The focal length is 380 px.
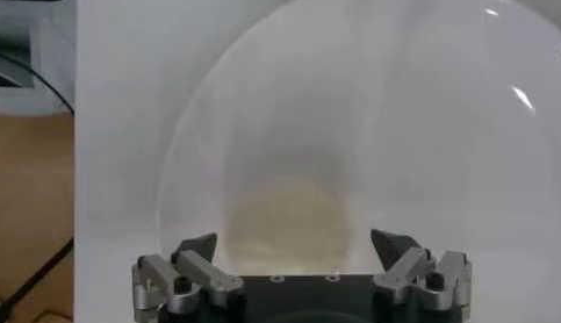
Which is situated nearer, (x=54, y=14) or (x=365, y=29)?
(x=365, y=29)

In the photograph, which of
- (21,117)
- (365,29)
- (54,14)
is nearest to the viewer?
(365,29)

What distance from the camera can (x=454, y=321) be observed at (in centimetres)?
14.4

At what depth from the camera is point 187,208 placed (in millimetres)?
244

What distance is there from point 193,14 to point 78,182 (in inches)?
5.32

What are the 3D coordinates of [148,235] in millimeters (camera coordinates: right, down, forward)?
(-89, 50, 258)

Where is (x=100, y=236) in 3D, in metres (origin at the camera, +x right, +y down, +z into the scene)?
(-0.121, 0.050, 0.257)

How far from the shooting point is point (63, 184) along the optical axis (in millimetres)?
973

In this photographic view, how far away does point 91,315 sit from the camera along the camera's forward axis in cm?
26.1

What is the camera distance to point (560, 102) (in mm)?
251

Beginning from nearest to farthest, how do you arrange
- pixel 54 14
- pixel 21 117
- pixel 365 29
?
pixel 365 29 → pixel 54 14 → pixel 21 117

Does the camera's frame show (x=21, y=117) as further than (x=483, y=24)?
Yes

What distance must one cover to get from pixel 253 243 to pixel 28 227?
38.04 inches

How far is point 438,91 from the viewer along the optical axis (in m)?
0.253

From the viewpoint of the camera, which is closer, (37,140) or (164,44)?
(164,44)

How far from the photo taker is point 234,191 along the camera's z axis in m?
0.252

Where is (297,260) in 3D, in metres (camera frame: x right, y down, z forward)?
(0.012, 0.068, 0.264)

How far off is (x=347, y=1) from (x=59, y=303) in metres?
1.104

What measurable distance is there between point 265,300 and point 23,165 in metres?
1.041

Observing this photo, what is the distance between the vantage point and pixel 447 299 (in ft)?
0.489

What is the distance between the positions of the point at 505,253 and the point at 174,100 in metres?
0.253

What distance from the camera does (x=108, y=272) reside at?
25.9cm

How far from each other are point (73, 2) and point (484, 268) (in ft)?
2.585
